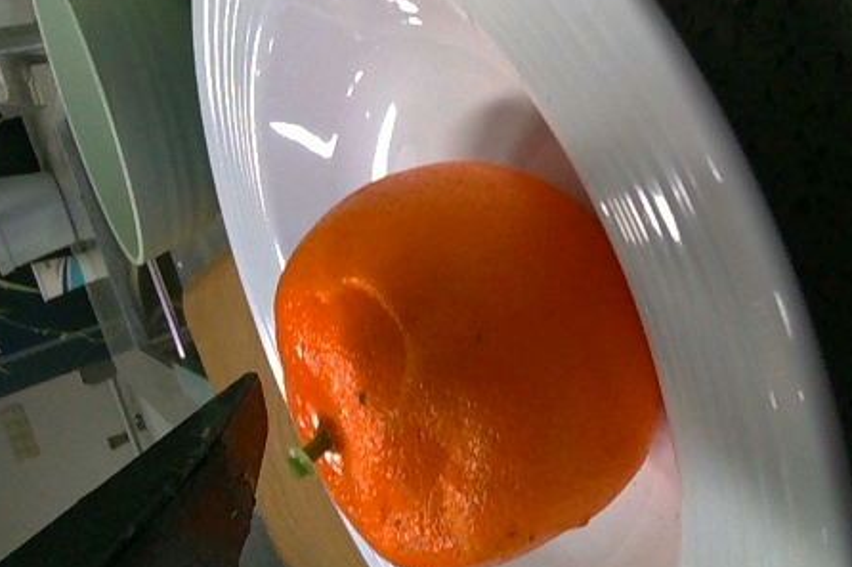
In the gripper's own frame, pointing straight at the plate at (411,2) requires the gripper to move up.
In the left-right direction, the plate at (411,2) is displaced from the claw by 0.025 m to the left.
